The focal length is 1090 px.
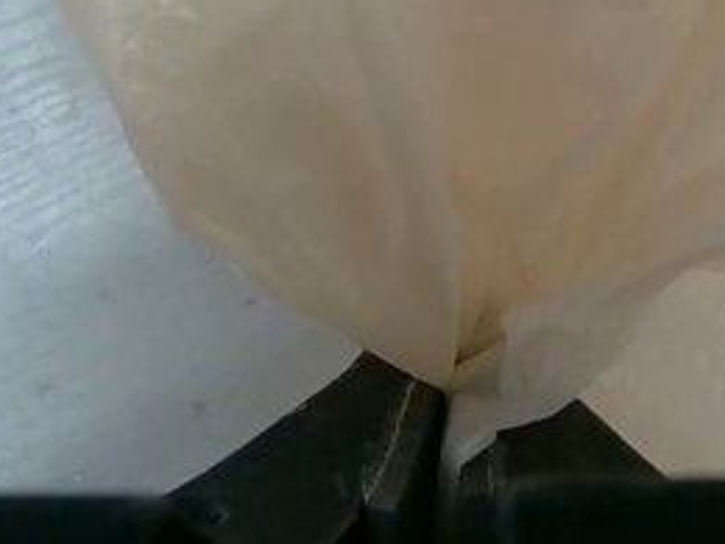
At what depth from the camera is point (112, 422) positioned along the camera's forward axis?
0.188 meters

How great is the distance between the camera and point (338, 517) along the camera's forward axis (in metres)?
0.073

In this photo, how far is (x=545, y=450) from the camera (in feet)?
0.291

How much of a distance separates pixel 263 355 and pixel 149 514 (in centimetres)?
15.7

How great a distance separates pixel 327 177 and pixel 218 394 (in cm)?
4.3

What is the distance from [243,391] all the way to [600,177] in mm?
71

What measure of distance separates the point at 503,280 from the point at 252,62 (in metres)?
0.065

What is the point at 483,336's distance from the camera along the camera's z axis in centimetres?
12.2

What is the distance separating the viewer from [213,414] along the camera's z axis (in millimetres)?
191

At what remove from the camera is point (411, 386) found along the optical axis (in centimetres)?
10.7

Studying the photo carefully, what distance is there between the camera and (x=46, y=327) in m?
0.186

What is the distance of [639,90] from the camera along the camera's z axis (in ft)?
0.617

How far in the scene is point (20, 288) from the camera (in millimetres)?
184

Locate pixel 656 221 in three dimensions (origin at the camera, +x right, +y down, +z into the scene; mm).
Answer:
(50, -8, 181)

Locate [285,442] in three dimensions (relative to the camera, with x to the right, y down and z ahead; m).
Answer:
(-0.006, 0.014, 0.093)

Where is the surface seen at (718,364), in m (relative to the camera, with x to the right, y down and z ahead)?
(0.071, 0.019, 0.214)

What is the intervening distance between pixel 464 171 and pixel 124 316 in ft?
0.202

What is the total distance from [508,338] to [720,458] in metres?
0.113
